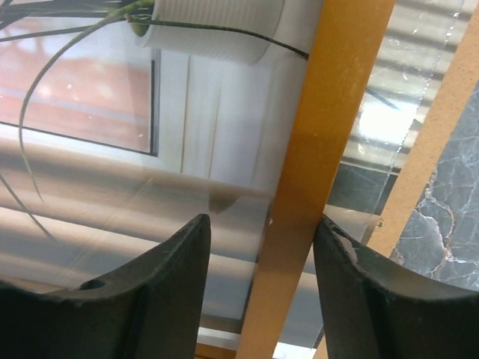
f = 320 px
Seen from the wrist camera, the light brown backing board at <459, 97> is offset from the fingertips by 0.077 m right.
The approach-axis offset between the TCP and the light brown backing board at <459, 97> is 0.022 m.
